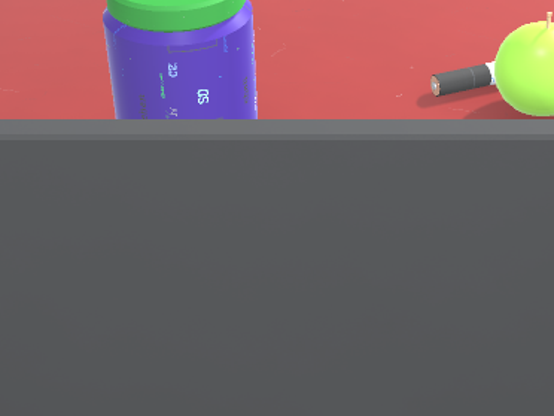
(1) Which is the more faraway one, the laptop located at column 426, row 346 or the jar located at column 180, row 39?
Solution: The jar
(2) Need depth of the battery located at column 463, row 79 from the camera. Report lengths in mm.
Solution: 758 millimetres
(3) For the surface at column 104, row 348 and the surface at column 332, row 72, whose distance to the camera is larger?
Solution: The surface at column 332, row 72
(4) Note to self: check how much farther the surface at column 200, row 76 is from the camera than the surface at column 21, row 255. Report lengths in mm.
Solution: 313 millimetres
(5) Which has the larger distance to the camera, the surface at column 544, row 87 or the surface at column 309, row 139?
Solution: The surface at column 544, row 87
(6) Where along the depth axis is the surface at column 164, row 5, counting from the camera in mm?
Solution: 622 millimetres
(7) Measure the straight-line distance from the surface at column 309, row 139 to the battery located at column 463, row 79. Report lengths in mm.
Solution: 480 millimetres
